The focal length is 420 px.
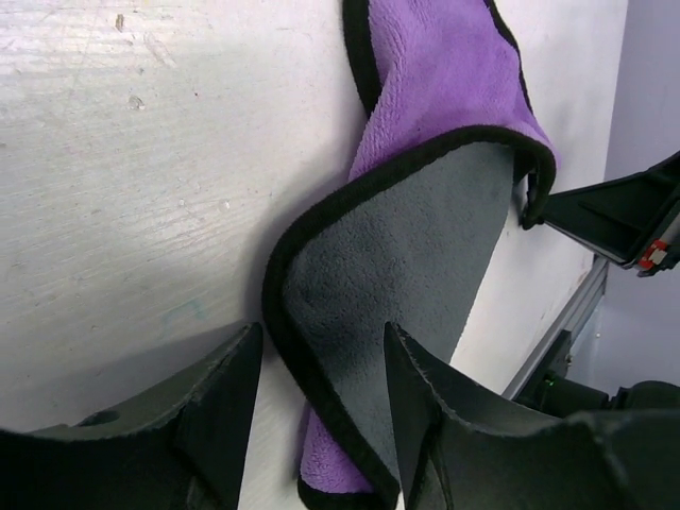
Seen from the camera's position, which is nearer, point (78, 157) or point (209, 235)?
point (78, 157)

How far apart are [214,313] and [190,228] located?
0.100 feet

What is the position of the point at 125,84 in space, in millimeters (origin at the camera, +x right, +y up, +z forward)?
(-57, 45, 105)

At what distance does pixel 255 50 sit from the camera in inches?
5.13

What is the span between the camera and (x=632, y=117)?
53.1cm

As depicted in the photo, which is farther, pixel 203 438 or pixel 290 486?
pixel 290 486

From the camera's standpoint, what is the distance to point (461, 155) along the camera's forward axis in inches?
7.38

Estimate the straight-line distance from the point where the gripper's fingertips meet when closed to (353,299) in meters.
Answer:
0.02

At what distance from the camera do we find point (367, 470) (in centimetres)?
18.2

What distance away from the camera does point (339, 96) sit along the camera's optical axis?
16.1 centimetres

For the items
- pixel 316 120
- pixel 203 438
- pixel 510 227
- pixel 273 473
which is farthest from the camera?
pixel 510 227

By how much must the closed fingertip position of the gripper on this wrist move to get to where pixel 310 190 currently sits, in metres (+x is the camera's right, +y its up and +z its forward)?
(-0.006, 0.051, 0.012)

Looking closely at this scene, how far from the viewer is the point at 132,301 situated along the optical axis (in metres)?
0.12

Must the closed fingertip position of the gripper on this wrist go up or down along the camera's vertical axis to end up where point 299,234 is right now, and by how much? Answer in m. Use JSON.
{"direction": "up", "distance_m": 0.033}

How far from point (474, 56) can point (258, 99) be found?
12.7 cm

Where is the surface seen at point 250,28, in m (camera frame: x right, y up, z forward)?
(-0.030, 0.072, 0.128)

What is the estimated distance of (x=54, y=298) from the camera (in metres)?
0.10

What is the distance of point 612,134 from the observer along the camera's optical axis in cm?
55.4

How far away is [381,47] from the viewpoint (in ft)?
0.50

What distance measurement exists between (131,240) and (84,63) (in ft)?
0.15

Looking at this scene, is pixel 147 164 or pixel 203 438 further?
pixel 147 164

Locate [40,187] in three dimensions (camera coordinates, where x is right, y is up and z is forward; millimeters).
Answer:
(-72, 17, 96)

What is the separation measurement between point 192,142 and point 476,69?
154 mm

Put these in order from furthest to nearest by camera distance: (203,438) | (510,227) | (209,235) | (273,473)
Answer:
(510,227)
(273,473)
(209,235)
(203,438)

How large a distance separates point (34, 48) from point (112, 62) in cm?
1.6

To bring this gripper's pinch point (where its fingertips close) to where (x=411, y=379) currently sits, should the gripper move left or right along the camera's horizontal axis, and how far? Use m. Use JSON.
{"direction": "right", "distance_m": 0.023}

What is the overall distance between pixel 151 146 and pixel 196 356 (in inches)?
2.66
